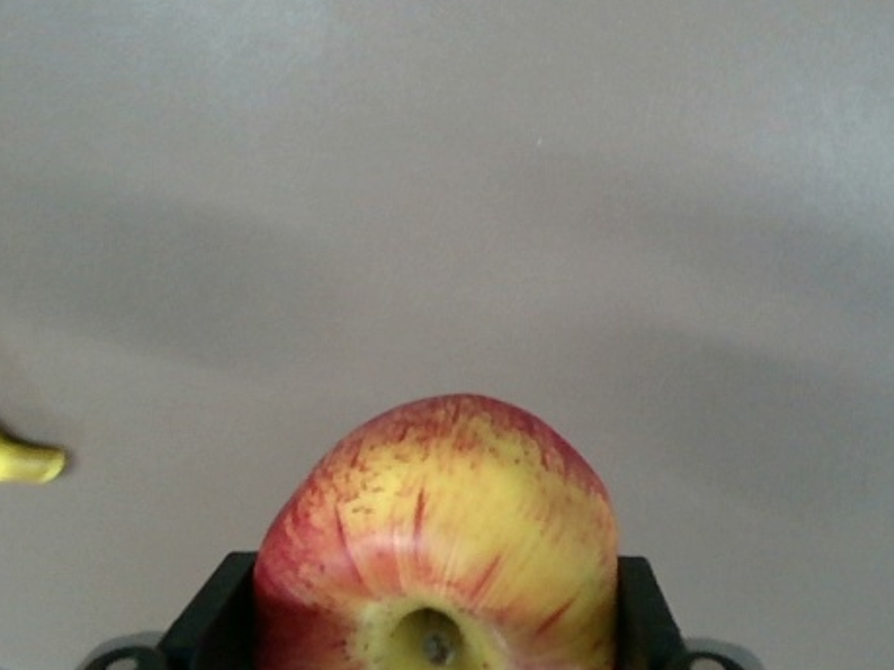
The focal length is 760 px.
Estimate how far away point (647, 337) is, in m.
0.358
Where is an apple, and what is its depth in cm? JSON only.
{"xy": [435, 569], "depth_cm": 12.4}
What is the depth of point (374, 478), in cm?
13.2
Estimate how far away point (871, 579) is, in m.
0.391
